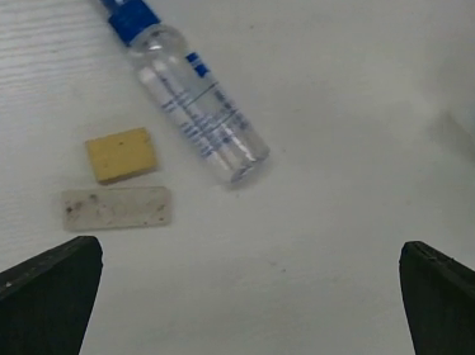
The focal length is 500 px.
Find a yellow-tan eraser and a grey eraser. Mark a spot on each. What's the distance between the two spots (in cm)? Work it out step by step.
Yellow-tan eraser: at (125, 154), depth: about 26.0 cm
Grey eraser: at (106, 207), depth: about 25.9 cm
Gap across the image: about 3.0 cm
Depth gap = 26.0 - 25.9 = 0.1 cm
Straight-line distance = sqrt(gap across the image^2 + depth gap^2) = sqrt(3.0^2 + 0.1^2) = 3.0 cm
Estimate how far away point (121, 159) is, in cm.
25.9
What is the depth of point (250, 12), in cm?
28.9
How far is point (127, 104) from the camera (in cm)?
26.9
